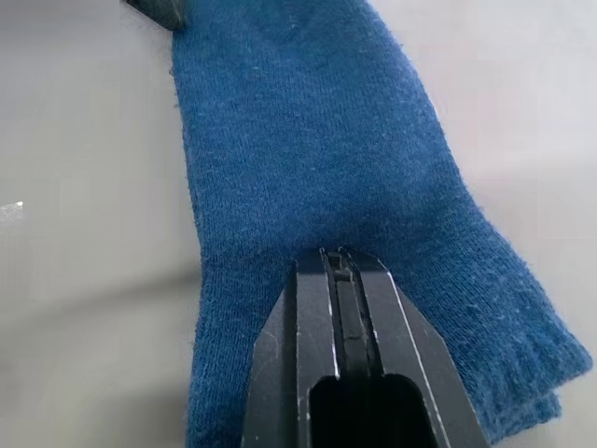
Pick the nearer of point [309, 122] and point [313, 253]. Point [313, 253].
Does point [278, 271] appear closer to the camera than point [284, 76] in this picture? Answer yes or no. Yes.
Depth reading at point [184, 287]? Approximately 0.112 meters.
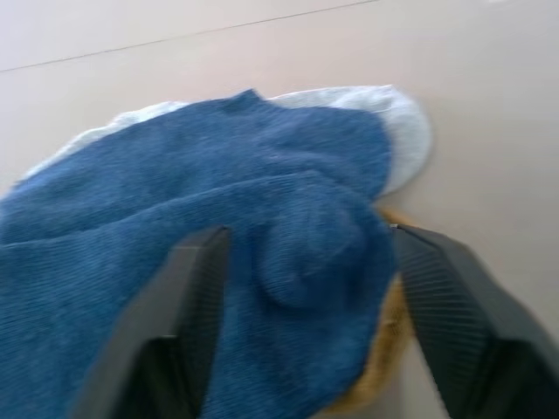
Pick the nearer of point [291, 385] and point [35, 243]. Point [291, 385].
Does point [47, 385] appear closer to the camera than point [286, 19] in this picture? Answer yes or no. Yes.
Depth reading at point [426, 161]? Approximately 0.170 meters.
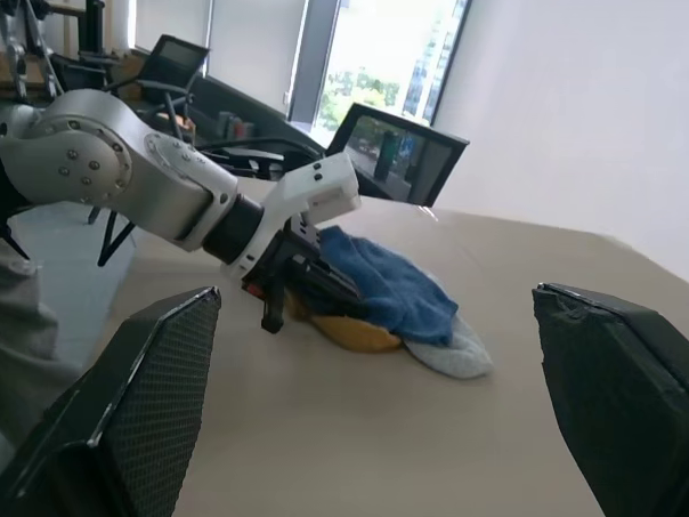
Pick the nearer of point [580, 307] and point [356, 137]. Point [580, 307].
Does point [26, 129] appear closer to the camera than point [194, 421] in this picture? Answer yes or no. No.
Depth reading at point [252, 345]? Approximately 0.334 meters.
